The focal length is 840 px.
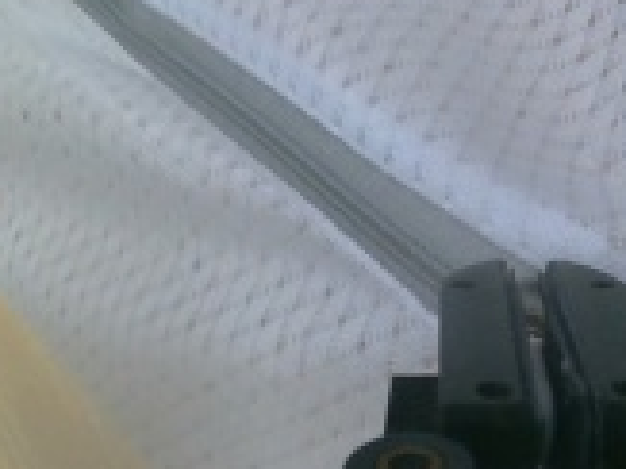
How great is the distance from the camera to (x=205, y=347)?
183 millimetres

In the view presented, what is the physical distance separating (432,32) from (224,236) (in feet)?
0.215

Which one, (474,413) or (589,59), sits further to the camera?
(589,59)

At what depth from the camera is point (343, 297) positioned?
0.549ft

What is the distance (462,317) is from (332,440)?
0.076 m

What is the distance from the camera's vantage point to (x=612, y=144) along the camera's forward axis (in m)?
0.159

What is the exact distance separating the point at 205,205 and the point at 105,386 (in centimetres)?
5.3

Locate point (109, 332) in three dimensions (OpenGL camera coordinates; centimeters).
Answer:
(-4.6, -2.3, -20.4)

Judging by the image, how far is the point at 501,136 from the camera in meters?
0.170

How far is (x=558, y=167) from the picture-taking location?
160 mm

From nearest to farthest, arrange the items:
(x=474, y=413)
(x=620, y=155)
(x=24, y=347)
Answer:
(x=474, y=413), (x=620, y=155), (x=24, y=347)

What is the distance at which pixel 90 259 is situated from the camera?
0.204 m

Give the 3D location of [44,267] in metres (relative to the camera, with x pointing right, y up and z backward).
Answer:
(-0.064, -0.008, -0.217)

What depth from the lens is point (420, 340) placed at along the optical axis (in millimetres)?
153

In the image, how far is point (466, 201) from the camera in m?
0.163

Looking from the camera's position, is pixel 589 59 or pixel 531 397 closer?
pixel 531 397

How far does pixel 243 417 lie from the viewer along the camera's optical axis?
17.4 centimetres

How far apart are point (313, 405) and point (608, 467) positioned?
98 mm

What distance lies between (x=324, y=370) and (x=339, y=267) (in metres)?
0.021

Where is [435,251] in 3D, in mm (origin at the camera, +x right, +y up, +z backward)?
(24, -3, -158)

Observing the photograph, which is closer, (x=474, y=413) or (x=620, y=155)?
(x=474, y=413)

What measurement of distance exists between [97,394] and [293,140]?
7.7 cm

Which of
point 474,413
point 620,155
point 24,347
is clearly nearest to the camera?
point 474,413
